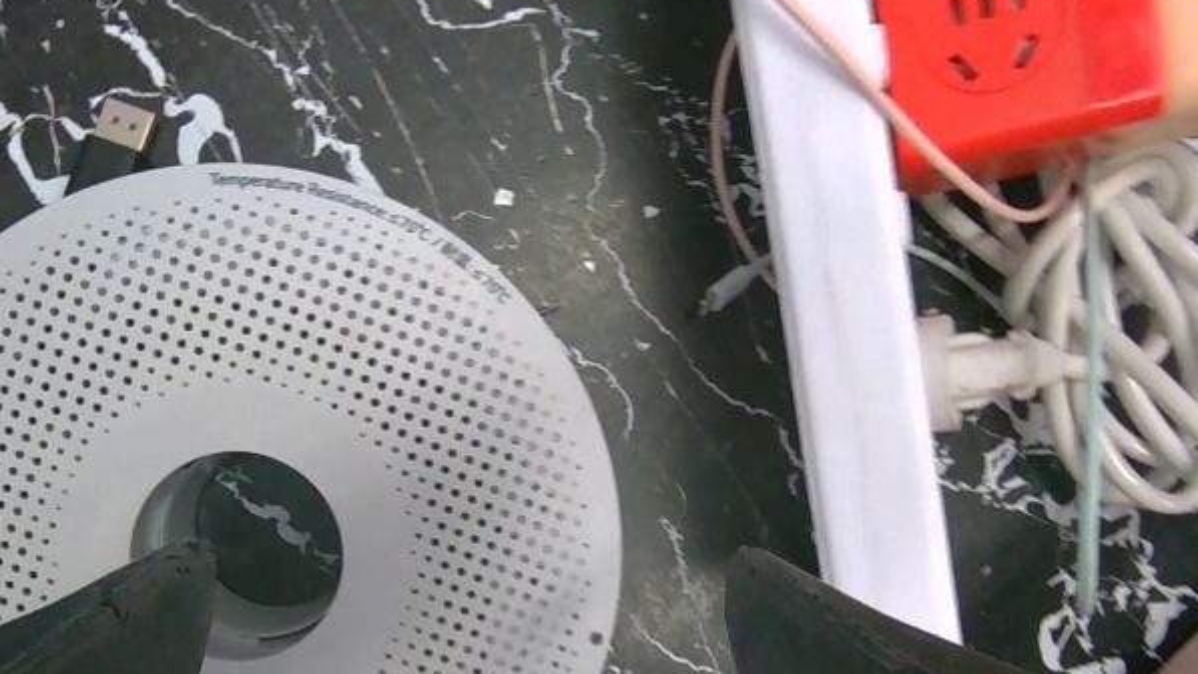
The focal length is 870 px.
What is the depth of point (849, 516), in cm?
21.7
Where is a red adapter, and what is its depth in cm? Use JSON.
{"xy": [1024, 49], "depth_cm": 21.1}
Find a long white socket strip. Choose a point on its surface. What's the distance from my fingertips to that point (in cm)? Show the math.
Where the fingertips would meet: at (466, 563), depth ≈ 14.9 cm
Long white socket strip: at (835, 201), depth ≈ 21.0 cm
Ahead = object depth - fingertip depth = 21.0 - 14.9 = 6.1 cm
Right of the fingertips ≈ 8.9 cm
Down from the fingertips ≈ -8.1 cm
Straight-line distance = √(ahead² + right² + down²) = √(6.1² + 8.9² + (-8.1)²) = 13.5 cm
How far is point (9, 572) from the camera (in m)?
0.22
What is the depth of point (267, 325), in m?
0.22
